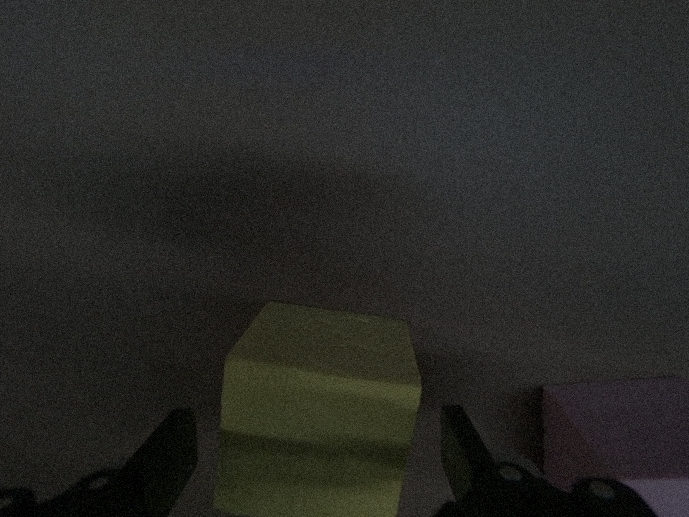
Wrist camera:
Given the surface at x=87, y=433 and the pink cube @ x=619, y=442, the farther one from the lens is the surface at x=87, y=433.
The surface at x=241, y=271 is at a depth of 17.9cm.
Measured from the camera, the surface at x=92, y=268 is 18.2cm away.
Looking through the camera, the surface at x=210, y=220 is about 17.5cm away.
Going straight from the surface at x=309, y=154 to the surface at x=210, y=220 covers 5.0cm.
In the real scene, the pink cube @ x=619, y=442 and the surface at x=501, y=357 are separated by 5.1cm, point to point.
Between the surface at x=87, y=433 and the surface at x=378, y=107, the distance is 20.2cm.
